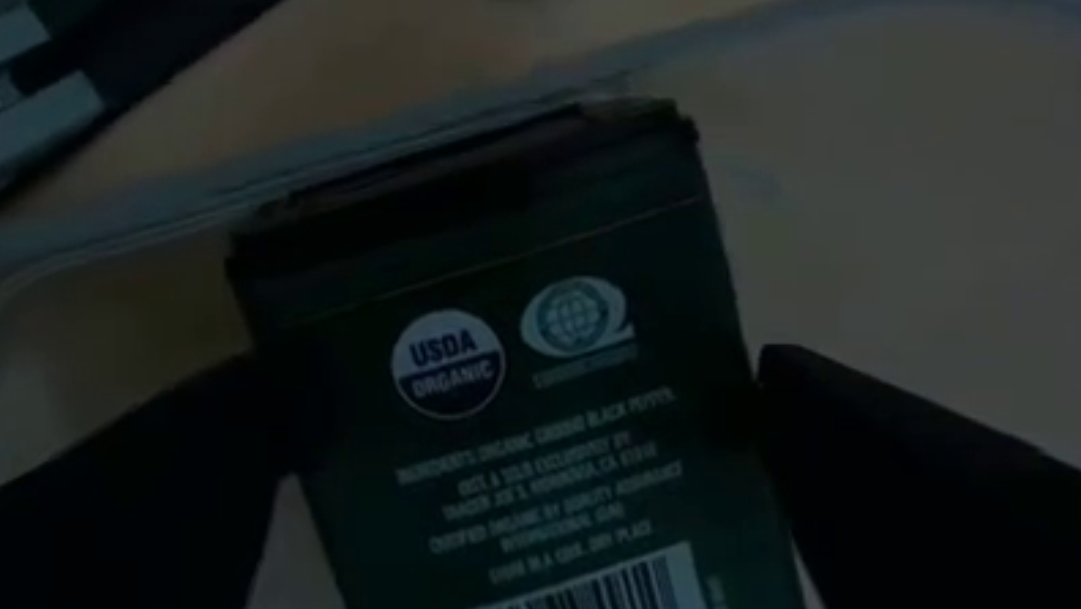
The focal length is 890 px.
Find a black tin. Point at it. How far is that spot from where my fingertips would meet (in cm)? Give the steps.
Where the fingertips would meet: at (536, 381), depth ≈ 10.9 cm
Black tin: at (522, 446), depth ≈ 9.7 cm
Ahead = object depth − fingertip depth = 9.7 − 10.9 = -1.2 cm
Right of the fingertips ≈ -0.3 cm
Down from the fingertips ≈ 0.5 cm
Distance = √(ahead² + right² + down²) = √((-1.2)² + (-0.3)² + 0.5²) = 1.3 cm
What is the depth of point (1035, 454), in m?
0.07
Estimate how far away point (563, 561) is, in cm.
10.0
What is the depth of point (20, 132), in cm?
10.8
